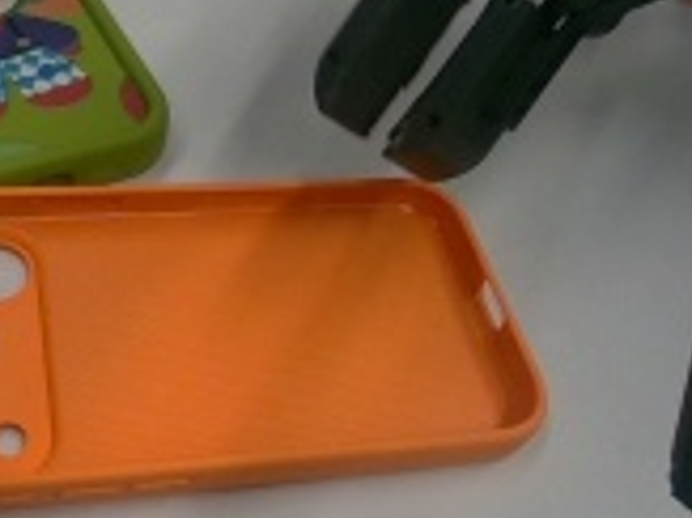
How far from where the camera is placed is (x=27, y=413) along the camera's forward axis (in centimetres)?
18.7

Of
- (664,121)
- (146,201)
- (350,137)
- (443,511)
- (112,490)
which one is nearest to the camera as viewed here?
(112,490)

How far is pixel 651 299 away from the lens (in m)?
0.26

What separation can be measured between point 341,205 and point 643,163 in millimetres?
102

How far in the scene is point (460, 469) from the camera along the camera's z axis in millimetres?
215

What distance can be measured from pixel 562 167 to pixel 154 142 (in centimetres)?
12.1

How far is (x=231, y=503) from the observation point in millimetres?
193

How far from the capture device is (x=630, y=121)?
1.017 feet

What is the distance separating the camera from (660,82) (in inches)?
12.85

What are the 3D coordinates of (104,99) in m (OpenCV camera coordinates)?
(-0.064, -0.043, 0.238)

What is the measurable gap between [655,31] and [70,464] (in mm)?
257

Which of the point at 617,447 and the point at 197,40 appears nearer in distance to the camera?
the point at 617,447

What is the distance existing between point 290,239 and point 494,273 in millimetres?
51

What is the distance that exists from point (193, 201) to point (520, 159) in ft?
0.34

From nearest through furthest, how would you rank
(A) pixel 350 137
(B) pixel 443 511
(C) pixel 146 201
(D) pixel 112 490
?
(D) pixel 112 490, (B) pixel 443 511, (C) pixel 146 201, (A) pixel 350 137

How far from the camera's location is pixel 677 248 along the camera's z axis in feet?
0.91

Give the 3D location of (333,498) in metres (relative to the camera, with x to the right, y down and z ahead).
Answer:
(-0.004, 0.051, 0.201)

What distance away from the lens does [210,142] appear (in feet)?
0.84

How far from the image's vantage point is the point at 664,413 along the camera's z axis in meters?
0.24

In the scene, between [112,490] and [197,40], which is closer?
[112,490]

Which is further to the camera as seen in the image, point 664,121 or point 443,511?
point 664,121

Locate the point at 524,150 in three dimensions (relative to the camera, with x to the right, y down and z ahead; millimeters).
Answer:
(50, -32, 287)

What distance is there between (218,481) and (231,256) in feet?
0.20
